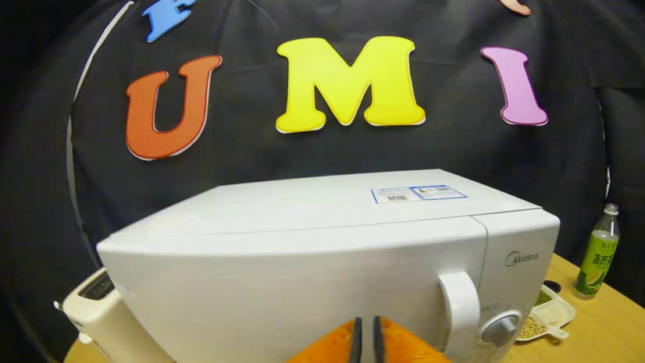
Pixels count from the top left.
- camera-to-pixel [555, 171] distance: 0.48 metres
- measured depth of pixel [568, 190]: 0.46 metres
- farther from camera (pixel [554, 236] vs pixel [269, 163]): Pixel [269, 163]
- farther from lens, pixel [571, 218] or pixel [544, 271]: Pixel [571, 218]
